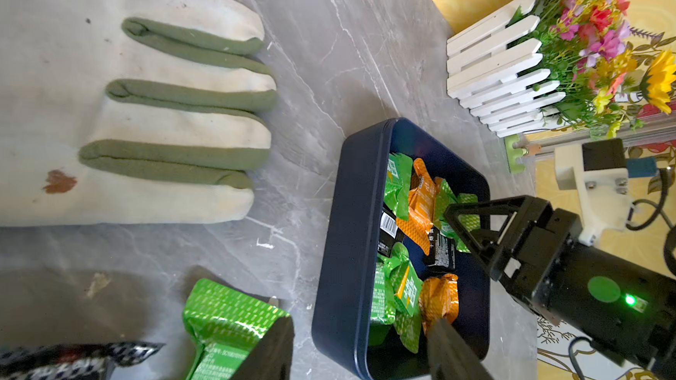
**If one arm comes in from the left edge of the photo and another from the right, which arm is farther from the pale work glove at (x=146, y=102), left or right?**
Right

**If the photo is trimmed a little at a time from the top, which of the loose green packet at (x=225, y=322) or the pale work glove at (x=146, y=102) gets cut off first?**
The pale work glove

**Scanning the photo from top to bottom, do you reach the pale work glove at (x=146, y=102) after the loose green packet at (x=225, y=322)?**
No

